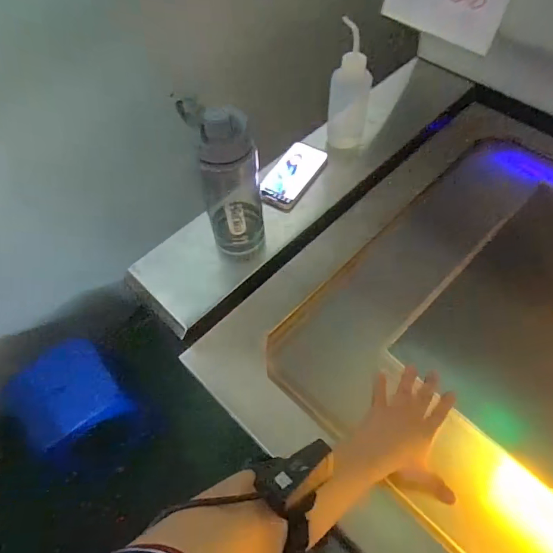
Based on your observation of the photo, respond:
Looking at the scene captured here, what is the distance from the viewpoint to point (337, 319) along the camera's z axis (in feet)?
2.298

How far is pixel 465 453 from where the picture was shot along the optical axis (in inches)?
33.31

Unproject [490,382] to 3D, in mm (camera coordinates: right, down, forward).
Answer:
(557, 278, 1032)

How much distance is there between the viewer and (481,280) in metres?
1.015

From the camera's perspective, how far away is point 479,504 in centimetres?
81.8

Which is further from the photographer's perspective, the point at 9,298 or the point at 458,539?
the point at 9,298

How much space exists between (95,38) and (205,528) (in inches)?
36.96

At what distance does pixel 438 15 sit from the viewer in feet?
2.216

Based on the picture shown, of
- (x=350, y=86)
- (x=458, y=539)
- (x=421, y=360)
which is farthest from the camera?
(x=421, y=360)

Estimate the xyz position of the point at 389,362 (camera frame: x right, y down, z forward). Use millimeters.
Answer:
(177, 134, 620)

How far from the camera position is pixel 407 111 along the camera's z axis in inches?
40.41

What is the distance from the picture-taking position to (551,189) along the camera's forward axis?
84.4 cm

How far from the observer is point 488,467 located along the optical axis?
82.6cm

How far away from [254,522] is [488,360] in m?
0.918

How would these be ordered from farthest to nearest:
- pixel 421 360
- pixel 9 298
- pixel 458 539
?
pixel 9 298 → pixel 421 360 → pixel 458 539

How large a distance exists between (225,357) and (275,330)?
0.091 metres

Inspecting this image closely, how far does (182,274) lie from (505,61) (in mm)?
853

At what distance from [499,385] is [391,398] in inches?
23.55

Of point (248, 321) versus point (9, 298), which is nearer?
point (248, 321)

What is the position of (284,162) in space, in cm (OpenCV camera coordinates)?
(1.6, -22.6, 78.5)

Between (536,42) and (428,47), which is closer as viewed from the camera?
(536,42)

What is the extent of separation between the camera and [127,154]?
1.028 meters

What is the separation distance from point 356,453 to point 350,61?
63.0 centimetres
